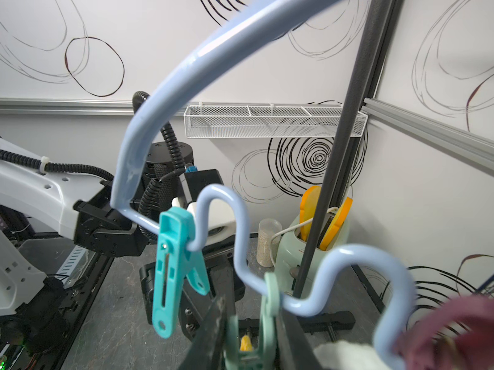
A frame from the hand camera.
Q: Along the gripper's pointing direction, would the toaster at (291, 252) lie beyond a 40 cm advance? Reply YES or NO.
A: NO.
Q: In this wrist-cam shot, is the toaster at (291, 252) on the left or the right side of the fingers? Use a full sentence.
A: In this image, the toaster at (291, 252) sits on the gripper's right.
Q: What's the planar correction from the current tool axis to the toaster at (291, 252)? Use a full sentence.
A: The sideways and vertical offset from the gripper's axis to the toaster at (291, 252) is 8.9 cm to the right and 23.7 cm down.
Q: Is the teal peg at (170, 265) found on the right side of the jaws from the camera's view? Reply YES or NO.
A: NO.
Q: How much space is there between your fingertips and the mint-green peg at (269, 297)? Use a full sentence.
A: The mint-green peg at (269, 297) lies roughly 1.8 cm from the fingertips.
